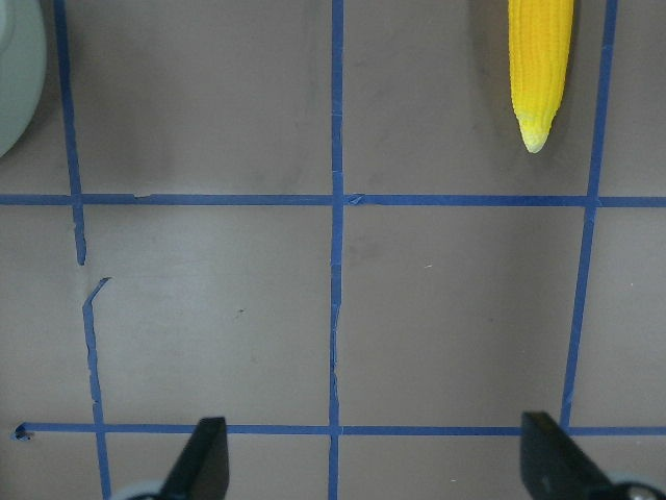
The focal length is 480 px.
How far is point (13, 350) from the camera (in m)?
0.485
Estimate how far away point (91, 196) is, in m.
0.451
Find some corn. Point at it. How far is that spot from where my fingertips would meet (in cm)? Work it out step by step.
Where the fingertips would meet: at (371, 425), depth ≈ 16.0 cm
Corn: at (539, 23), depth ≈ 37.8 cm
Forward = object depth − fingertip depth = 37.8 − 16.0 = 21.8 cm
Right of the fingertips ≈ 14.9 cm
Down from the fingertips ≈ -23.7 cm
Straight-line distance = √(forward² + right² + down²) = √(21.8² + 14.9² + (-23.7)²) = 35.5 cm
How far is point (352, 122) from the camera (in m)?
0.436
